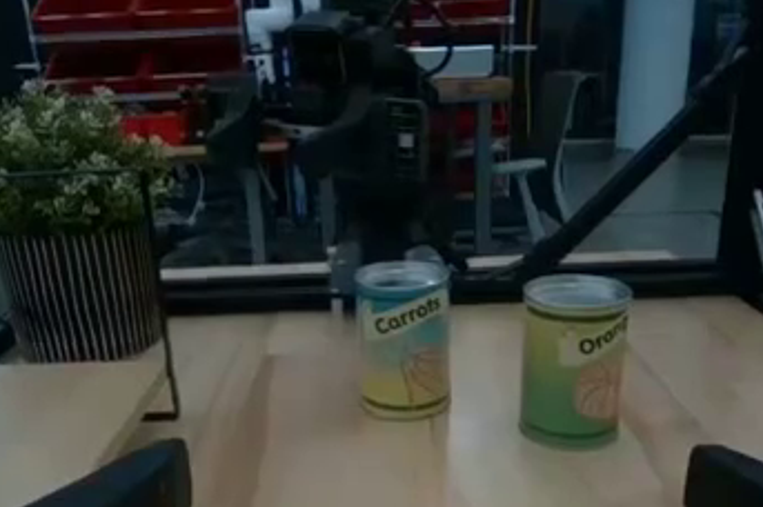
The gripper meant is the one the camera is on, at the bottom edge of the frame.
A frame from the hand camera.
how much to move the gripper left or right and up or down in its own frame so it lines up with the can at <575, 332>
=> Right 10.2 cm, down 8.1 cm
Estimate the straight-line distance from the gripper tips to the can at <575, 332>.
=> Around 34.9 cm
